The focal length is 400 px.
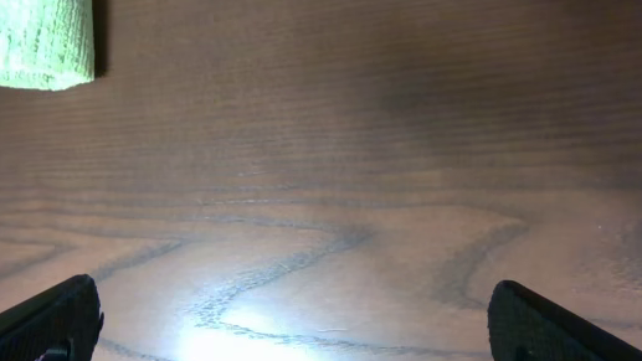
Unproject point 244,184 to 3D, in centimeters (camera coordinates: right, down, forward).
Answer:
(-4.7, 0.2, 24.4)

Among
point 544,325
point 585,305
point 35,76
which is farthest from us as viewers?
point 35,76

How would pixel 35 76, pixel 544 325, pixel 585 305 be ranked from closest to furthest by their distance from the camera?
pixel 544 325 < pixel 585 305 < pixel 35 76

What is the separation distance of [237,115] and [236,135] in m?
0.013

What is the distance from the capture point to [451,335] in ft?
0.745

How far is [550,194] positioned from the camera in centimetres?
22.5

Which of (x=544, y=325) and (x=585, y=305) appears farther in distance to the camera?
(x=585, y=305)

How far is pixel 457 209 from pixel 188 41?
7.69 inches

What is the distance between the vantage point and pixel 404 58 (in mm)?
237

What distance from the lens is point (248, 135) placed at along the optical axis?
0.245 meters

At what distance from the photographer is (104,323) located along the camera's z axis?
0.250 meters

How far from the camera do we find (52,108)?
0.861 ft

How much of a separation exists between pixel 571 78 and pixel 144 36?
26.0 centimetres

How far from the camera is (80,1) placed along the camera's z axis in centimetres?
24.7

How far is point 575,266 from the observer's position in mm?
222

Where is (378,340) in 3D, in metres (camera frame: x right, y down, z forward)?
(0.031, 0.089, 0.231)

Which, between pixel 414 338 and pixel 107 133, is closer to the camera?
pixel 414 338

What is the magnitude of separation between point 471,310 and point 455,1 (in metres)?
0.175

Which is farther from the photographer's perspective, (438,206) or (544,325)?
(438,206)

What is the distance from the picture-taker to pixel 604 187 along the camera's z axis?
223mm

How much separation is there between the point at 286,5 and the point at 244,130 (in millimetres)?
83

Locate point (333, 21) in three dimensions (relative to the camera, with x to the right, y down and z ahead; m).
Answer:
(0.007, -0.097, 0.243)

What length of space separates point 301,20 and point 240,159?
0.094 m
